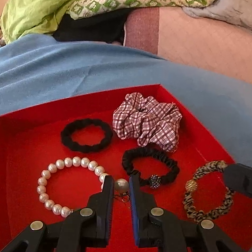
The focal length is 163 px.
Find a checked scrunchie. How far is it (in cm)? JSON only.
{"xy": [147, 120], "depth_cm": 17.4}
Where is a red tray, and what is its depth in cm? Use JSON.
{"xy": [2, 162], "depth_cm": 14.2}
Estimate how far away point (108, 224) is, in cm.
7.4
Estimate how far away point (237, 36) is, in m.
0.371
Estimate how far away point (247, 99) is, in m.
0.318
